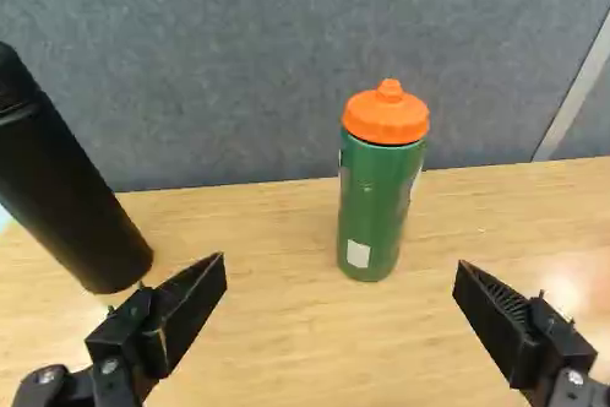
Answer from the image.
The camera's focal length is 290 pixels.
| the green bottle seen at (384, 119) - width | 6.5 centimetres |
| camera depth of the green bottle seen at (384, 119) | 22.3 centimetres |
